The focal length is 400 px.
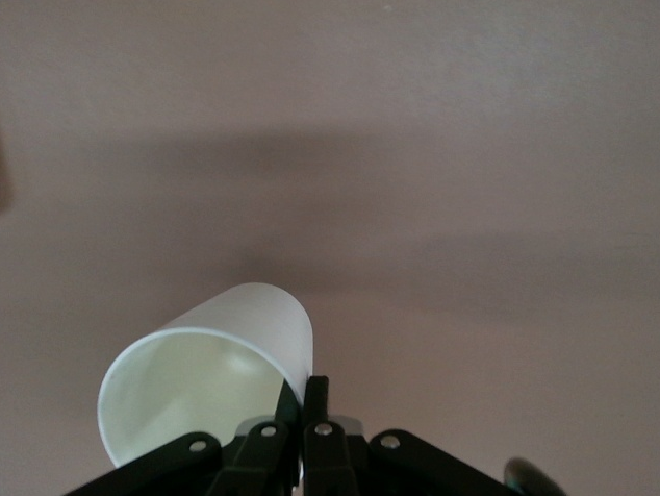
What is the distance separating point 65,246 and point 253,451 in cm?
31.7

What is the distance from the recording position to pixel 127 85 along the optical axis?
0.295 m

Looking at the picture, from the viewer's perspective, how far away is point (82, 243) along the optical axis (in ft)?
1.112

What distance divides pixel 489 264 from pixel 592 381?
138mm

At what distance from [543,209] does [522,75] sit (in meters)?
0.094

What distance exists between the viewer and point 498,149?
280 mm

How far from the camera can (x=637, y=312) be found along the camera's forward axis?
305mm

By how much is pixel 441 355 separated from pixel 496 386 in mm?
54

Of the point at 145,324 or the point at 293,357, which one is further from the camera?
the point at 145,324

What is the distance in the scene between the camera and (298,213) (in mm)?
310

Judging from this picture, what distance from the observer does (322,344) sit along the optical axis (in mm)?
343

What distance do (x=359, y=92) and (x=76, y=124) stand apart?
0.713 ft

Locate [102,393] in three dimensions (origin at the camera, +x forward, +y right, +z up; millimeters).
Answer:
(143, -81, -52)

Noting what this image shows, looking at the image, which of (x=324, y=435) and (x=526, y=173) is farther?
(x=526, y=173)

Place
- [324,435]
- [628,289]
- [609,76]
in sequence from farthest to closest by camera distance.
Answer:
[628,289]
[609,76]
[324,435]

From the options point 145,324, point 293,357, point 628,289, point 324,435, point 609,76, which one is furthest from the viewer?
point 145,324

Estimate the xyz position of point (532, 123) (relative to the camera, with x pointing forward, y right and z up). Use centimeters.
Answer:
(27.3, 13.8, 8.5)

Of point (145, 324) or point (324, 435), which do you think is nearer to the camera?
point (324, 435)

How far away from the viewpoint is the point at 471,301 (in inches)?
12.48

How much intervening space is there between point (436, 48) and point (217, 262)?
227mm

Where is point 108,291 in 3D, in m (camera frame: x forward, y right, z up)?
(0.351, -0.193, -0.038)

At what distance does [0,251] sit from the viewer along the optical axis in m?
0.350

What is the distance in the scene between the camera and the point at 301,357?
159 millimetres
